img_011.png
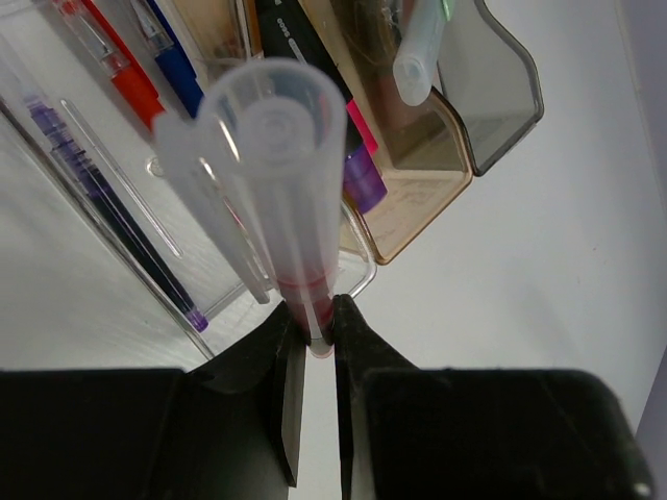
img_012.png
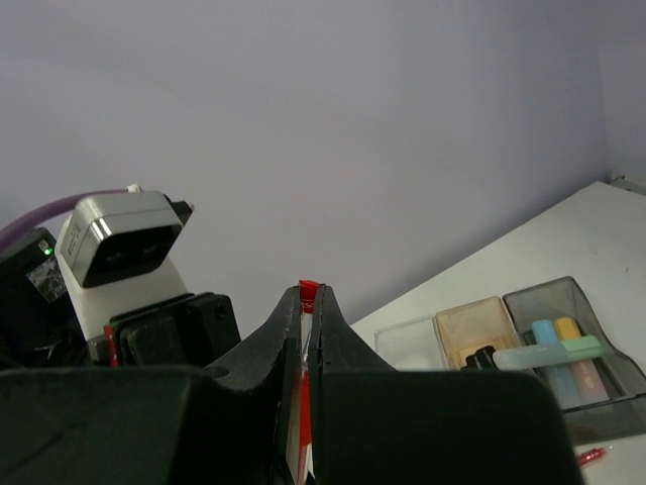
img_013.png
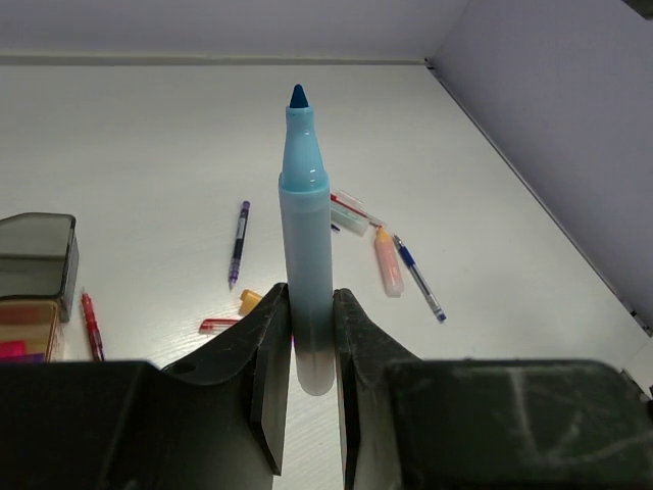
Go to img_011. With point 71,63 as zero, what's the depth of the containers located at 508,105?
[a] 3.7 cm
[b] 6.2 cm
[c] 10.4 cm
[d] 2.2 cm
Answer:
[c] 10.4 cm
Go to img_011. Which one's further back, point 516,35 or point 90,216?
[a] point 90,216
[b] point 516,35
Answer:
[b] point 516,35
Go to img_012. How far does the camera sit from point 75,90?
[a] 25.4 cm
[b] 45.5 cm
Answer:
[b] 45.5 cm
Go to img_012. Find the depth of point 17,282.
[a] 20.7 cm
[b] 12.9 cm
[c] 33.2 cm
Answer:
[a] 20.7 cm
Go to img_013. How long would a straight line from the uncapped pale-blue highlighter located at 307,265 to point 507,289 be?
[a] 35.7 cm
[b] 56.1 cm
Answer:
[b] 56.1 cm
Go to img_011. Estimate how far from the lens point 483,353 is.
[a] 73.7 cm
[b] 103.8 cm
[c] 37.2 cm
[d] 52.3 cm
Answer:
[c] 37.2 cm
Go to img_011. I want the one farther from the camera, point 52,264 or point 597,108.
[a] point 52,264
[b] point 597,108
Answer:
[b] point 597,108
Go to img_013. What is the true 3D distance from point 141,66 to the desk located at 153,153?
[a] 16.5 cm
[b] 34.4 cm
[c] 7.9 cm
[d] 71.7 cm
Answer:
[a] 16.5 cm
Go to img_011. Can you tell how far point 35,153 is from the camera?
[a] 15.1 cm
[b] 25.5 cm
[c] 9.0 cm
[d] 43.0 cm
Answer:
[a] 15.1 cm
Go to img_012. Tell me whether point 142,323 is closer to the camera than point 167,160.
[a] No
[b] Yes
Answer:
[b] Yes
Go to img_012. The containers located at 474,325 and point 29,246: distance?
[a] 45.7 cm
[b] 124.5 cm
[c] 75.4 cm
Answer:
[a] 45.7 cm
